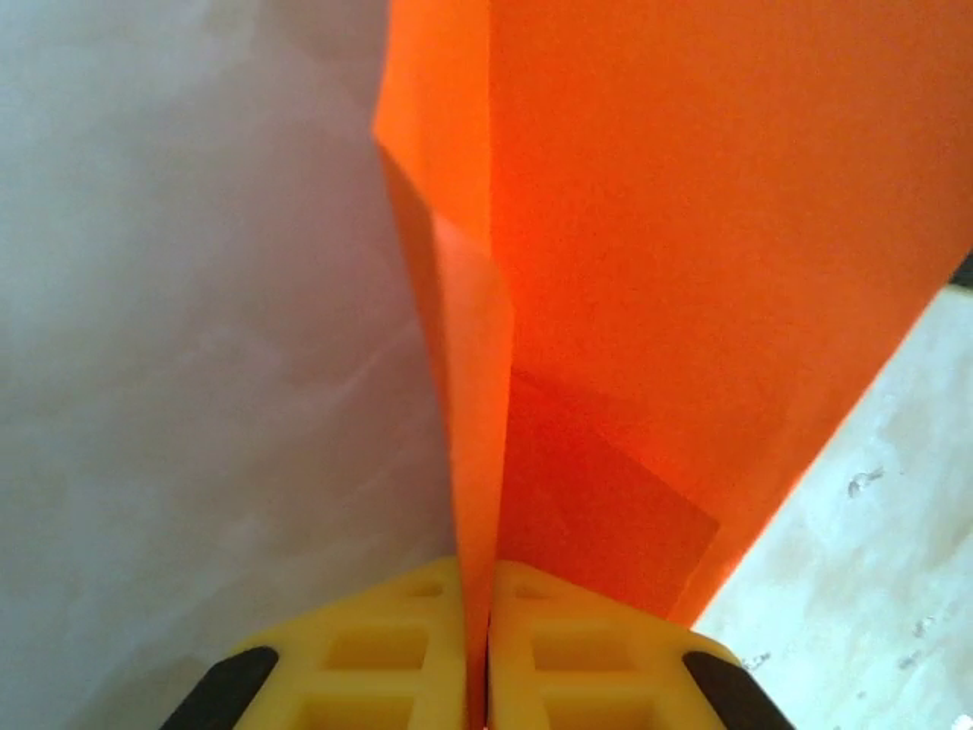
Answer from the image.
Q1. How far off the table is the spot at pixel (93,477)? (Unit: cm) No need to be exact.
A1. roughly 0 cm

